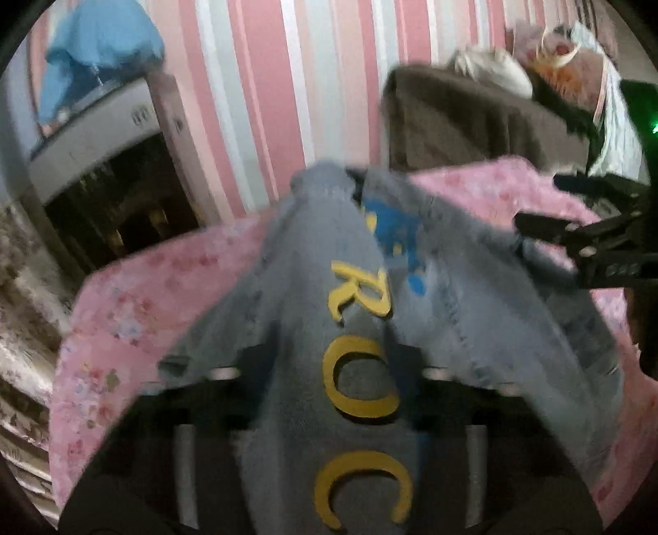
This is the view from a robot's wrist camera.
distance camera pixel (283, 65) Roughly 22.2 inches
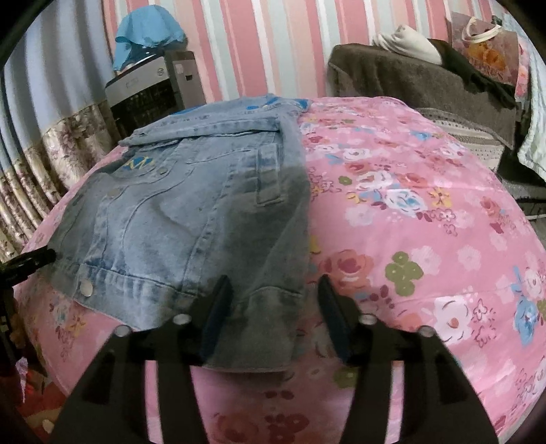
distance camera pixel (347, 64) Roughly 21.4 inches
